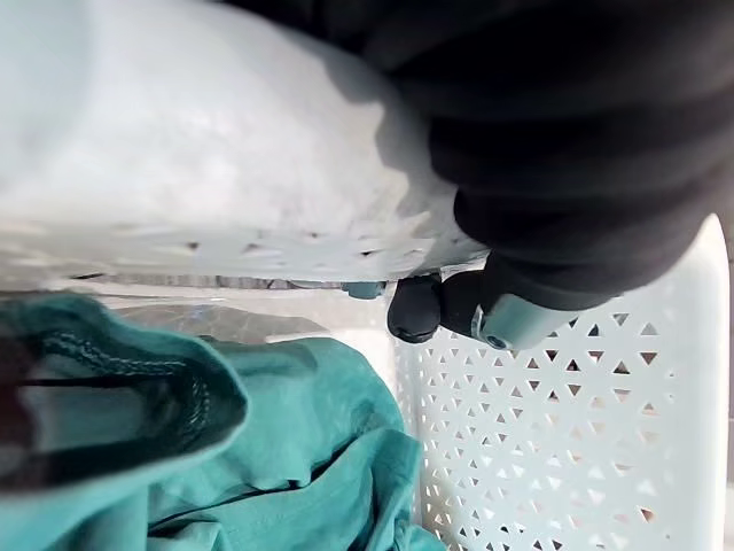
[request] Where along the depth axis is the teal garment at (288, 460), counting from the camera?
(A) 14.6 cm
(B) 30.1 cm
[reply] (A)
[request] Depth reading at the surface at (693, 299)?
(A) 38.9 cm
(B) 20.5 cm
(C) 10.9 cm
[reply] (C)
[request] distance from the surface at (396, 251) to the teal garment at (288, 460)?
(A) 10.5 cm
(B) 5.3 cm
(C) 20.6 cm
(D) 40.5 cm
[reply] (A)
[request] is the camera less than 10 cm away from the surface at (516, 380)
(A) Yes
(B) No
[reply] (B)
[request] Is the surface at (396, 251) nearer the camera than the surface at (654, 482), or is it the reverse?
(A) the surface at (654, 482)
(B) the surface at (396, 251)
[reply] (B)
